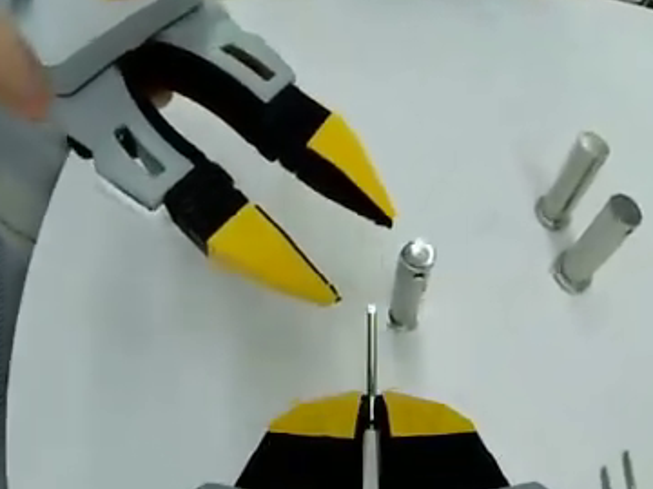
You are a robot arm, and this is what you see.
the depth at the surface at <302, 259>? No need to be exact.
Answer:
about 0.13m
i need the depth for the surface at <615, 428>
No need to be exact.
Answer:
about 0.14m
does the surface at <167, 254> sit further than 0.1m away from the lens
Answer:
yep
What's the depth to the surface at <635, 386>? No need to be exact.
Answer:
about 0.15m
